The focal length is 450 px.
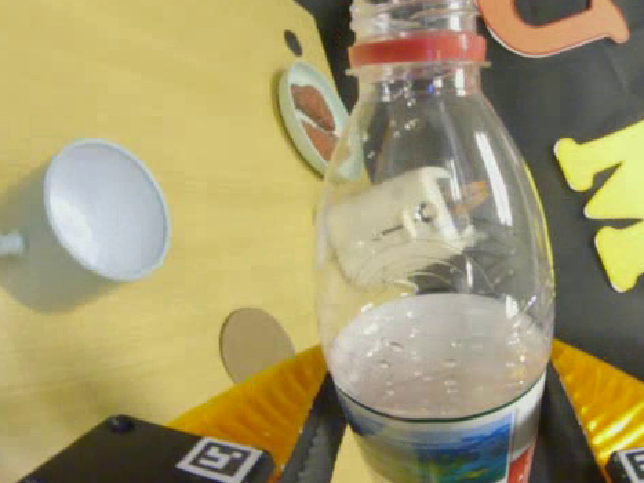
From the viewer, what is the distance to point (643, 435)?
0.073m

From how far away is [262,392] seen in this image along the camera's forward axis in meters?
0.120

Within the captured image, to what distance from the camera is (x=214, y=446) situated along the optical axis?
3.40 inches

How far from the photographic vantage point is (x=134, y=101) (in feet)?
1.441

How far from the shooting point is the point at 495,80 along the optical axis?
79.5 cm

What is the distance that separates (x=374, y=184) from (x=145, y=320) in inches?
12.53

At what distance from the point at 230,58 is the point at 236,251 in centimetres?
35.6

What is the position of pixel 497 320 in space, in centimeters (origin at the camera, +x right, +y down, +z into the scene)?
(3.7, 2.1, 9.2)

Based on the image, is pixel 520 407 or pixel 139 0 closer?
pixel 520 407

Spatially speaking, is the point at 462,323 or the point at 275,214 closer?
the point at 462,323

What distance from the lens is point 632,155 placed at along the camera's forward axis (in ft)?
2.324

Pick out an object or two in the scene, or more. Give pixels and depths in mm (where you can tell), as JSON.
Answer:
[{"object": "bottle", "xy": [435, 260], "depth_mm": 90}, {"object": "worktop", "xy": [69, 25], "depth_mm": 374}, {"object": "round coaster", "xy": [312, 115], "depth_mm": 704}, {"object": "white cup", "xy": [76, 225]}]

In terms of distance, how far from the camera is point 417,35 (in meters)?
0.083

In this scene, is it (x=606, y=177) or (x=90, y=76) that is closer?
(x=90, y=76)

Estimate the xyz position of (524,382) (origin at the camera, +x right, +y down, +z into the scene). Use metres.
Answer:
(0.045, 0.041, 0.095)

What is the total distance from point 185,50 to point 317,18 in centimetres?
53.4

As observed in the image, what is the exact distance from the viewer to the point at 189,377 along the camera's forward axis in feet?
1.172

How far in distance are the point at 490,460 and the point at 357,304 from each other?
6.1 cm
